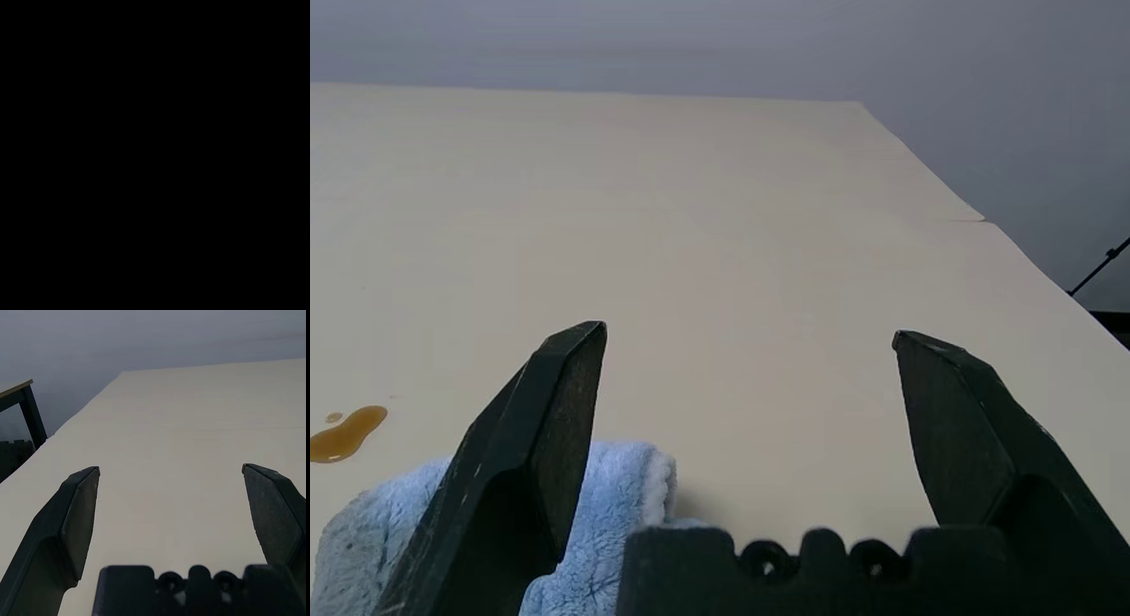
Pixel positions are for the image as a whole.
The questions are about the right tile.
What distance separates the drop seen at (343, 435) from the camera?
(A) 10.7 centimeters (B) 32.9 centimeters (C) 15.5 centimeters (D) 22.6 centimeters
(D)
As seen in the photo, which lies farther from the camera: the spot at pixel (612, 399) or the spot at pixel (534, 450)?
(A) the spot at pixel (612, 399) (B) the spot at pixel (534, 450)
(A)
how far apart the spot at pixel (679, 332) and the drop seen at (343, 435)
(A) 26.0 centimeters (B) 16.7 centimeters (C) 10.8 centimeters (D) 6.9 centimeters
(B)
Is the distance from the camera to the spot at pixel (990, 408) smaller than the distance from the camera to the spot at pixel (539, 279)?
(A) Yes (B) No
(A)
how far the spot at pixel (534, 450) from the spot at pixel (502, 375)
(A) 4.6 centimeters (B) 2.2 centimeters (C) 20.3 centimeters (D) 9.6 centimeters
(C)
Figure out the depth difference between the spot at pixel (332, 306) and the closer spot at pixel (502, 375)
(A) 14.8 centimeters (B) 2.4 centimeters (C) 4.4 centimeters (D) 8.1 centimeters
(C)
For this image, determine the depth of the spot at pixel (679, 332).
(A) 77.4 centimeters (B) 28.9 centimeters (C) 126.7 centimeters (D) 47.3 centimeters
(B)
